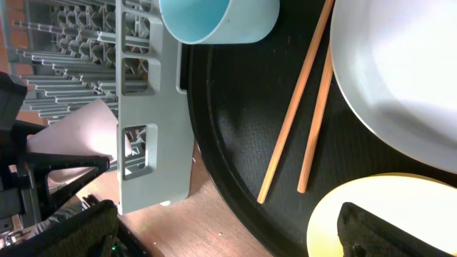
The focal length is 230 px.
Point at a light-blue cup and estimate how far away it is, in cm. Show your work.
Position in the image: (203, 21)
Endpoints: (164, 22), (275, 22)
Size in pixels = 275 - 164 = 111 px
Physical size ~ 9.6 cm
Distance = focal length * physical size / size in pixels = 230 * 9.6 / 111 = 19.9 cm
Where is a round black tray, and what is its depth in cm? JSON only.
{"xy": [241, 76], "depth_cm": 24.9}
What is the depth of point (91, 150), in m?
0.25
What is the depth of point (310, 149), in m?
0.21
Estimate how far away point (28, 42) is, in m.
0.51
